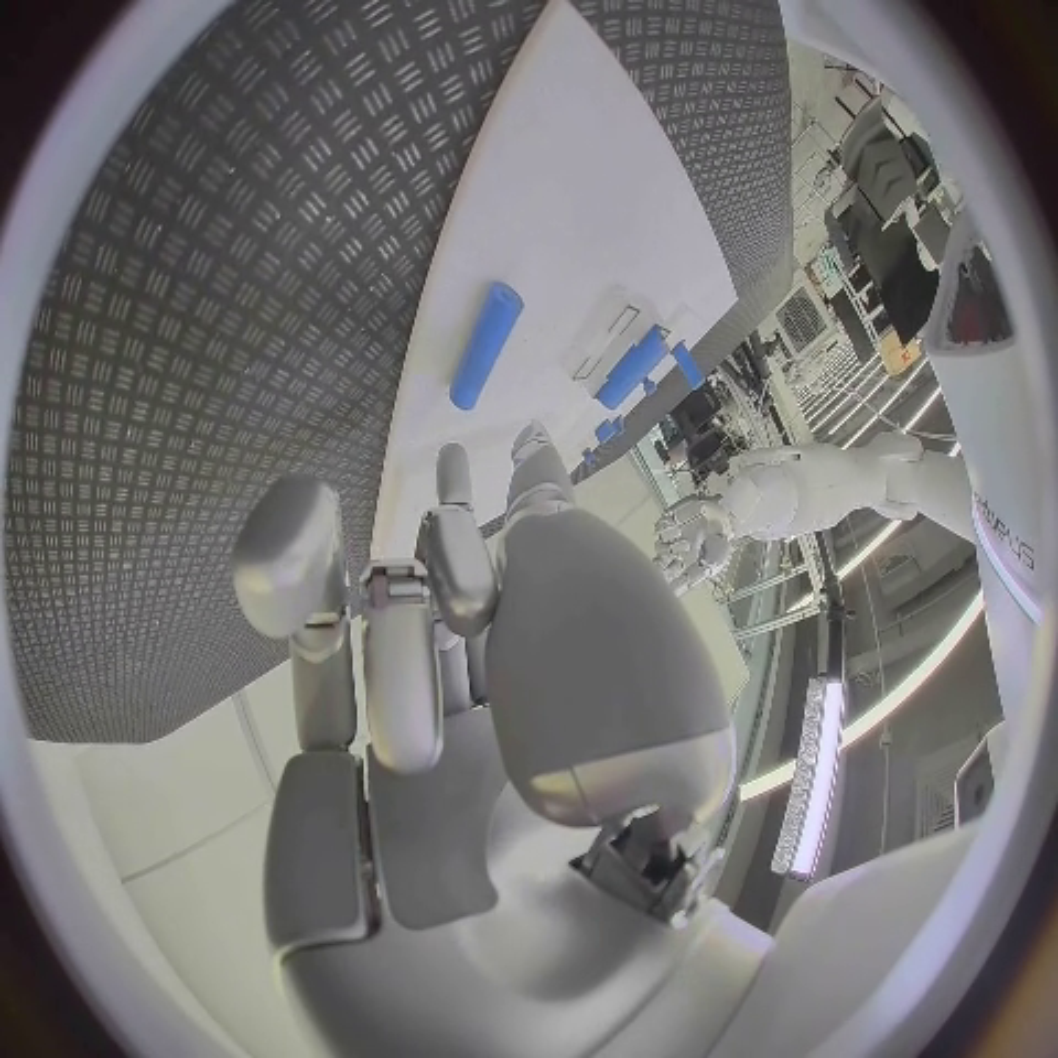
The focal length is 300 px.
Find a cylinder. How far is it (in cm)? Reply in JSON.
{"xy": [488, 344], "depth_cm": 11.0}
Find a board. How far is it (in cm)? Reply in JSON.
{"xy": [598, 199], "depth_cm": 9.2}
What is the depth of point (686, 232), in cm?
13.2
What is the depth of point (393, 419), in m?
0.140
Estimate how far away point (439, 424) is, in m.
0.166
